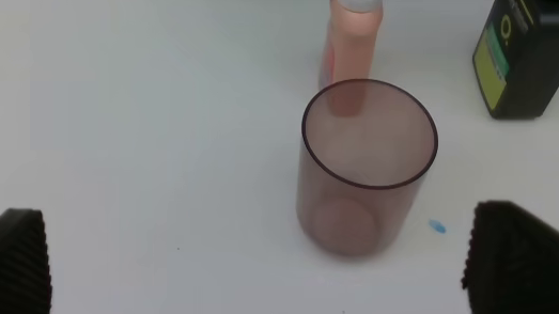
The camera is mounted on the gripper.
Is the dark green bottle less than 22 inches from where the fingers end?
yes
how far till the fingertips are even with the cup
Report lengths in inches. Tell me briefly.
9.4 inches.
Within 2 inches, is the end effector aimed at the cup?
no
